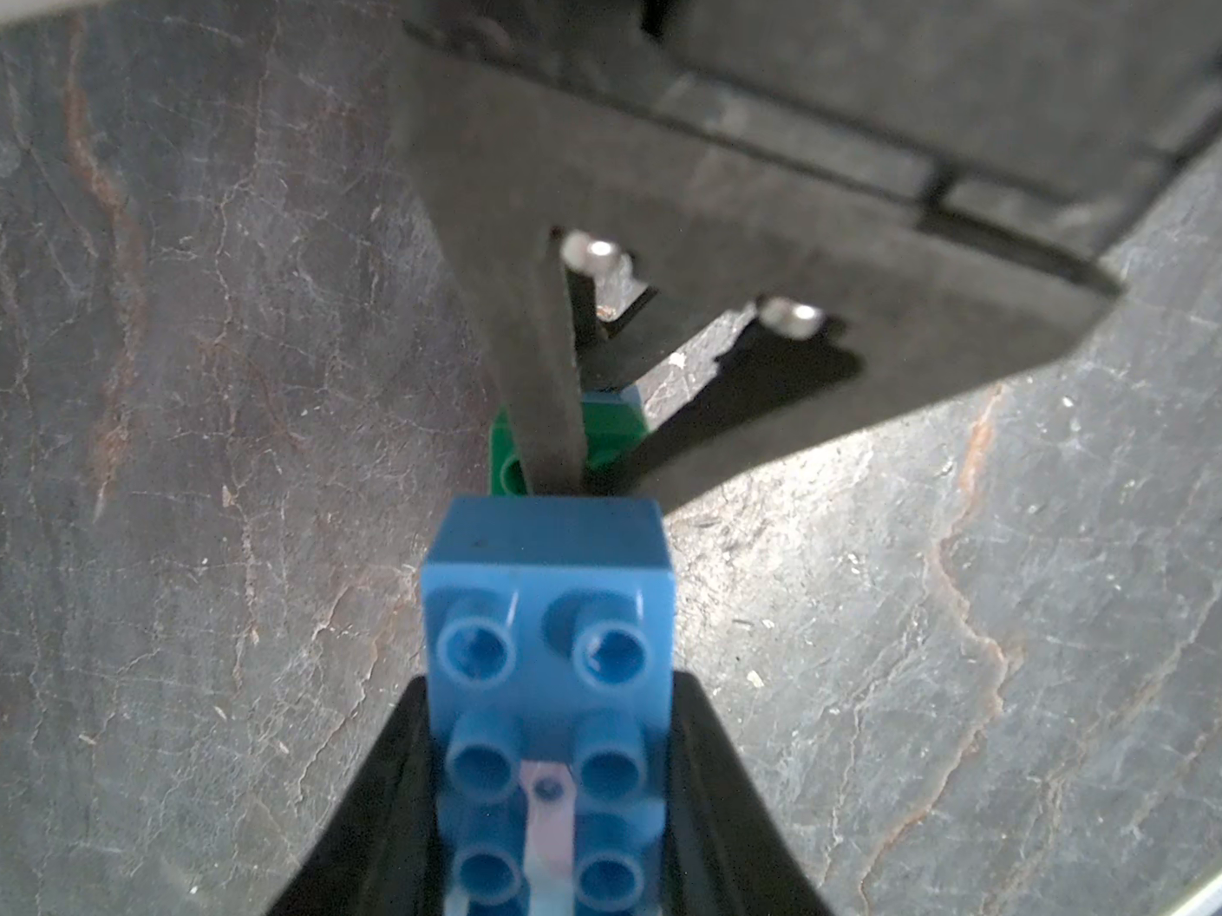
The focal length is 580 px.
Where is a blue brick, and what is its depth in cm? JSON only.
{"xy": [545, 576], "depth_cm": 7.2}
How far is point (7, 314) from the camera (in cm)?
17.4
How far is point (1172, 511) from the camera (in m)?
0.164
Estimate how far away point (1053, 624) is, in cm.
17.4
